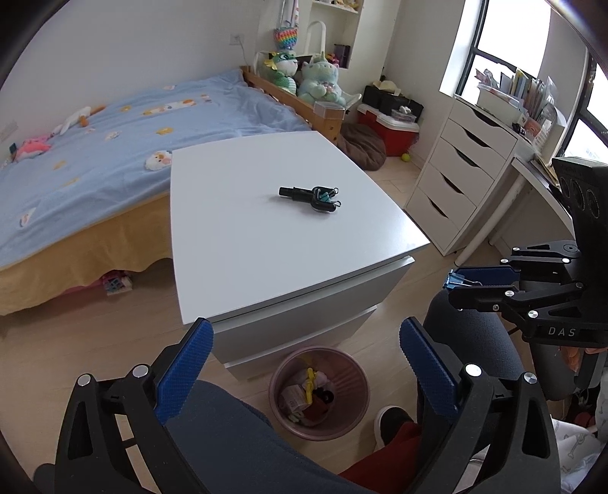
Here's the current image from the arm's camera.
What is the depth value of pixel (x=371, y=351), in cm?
69.2 centimetres

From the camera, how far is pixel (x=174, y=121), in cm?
69.1 centimetres

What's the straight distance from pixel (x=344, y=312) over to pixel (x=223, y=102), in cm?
103.4 centimetres

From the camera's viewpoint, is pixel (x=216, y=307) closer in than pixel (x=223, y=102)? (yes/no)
yes

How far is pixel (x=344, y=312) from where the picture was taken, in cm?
40.4 centimetres

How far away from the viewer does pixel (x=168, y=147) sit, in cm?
50.1 centimetres

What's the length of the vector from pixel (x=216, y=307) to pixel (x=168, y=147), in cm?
53.3 centimetres

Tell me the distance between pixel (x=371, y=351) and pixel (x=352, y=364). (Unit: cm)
25.8 centimetres

